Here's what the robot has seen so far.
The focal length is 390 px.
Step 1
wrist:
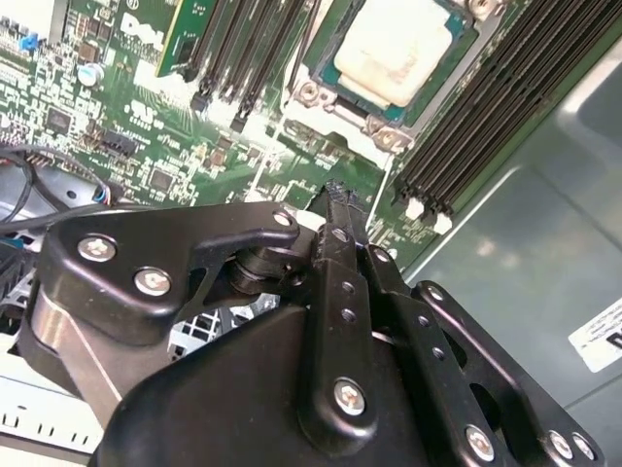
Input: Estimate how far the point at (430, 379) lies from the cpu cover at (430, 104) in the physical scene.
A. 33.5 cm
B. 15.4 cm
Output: B
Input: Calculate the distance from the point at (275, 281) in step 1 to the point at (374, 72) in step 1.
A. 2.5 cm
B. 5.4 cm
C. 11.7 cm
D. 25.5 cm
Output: C
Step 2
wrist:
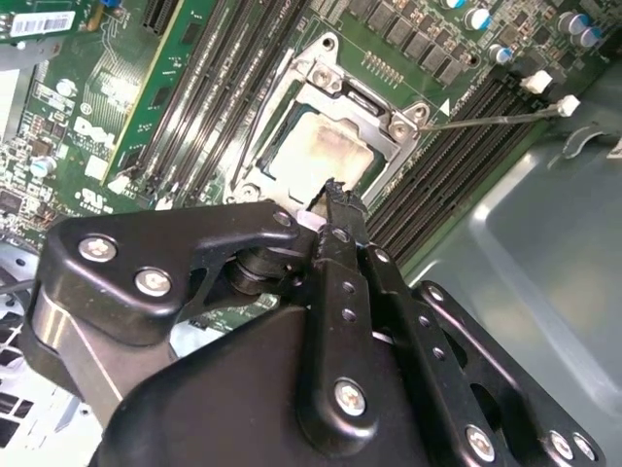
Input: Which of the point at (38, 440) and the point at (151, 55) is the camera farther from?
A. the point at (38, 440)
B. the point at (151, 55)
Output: A
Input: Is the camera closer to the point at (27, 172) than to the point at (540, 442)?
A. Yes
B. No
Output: B
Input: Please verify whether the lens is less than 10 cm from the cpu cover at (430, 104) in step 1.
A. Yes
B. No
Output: B
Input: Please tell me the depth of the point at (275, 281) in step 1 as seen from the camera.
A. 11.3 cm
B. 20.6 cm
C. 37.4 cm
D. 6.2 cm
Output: A
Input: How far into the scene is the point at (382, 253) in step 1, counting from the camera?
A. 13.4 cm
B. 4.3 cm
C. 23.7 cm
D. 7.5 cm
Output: A
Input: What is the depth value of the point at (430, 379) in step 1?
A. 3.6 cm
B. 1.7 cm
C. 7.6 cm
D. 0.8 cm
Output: C
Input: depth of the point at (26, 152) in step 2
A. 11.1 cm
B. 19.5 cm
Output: B
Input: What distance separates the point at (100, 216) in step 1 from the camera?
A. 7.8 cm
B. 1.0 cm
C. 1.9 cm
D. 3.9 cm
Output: A
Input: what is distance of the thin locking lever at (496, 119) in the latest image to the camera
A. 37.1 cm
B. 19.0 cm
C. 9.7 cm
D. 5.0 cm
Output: B
